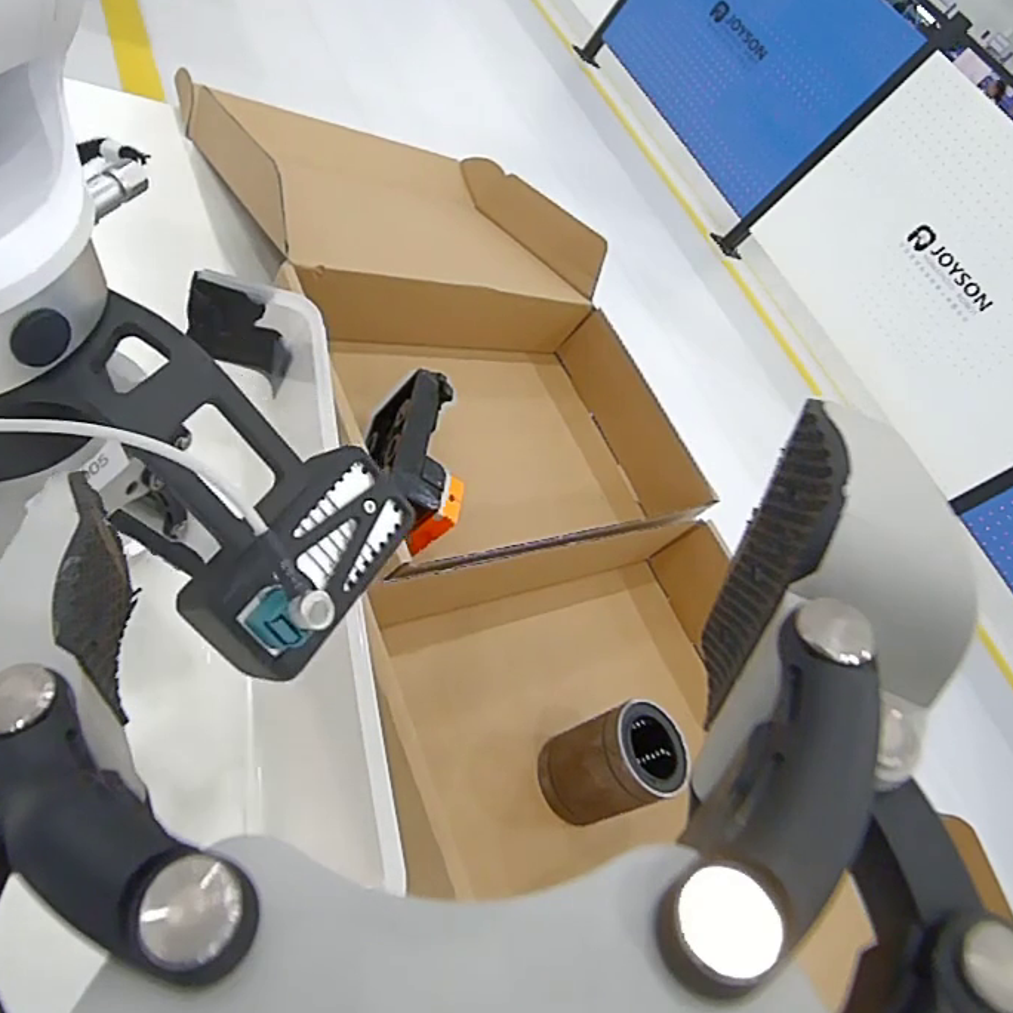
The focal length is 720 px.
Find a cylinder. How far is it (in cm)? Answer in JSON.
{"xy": [624, 760], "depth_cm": 36.0}
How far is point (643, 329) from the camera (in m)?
2.20
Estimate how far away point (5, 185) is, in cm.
16.1
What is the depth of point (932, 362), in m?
2.58
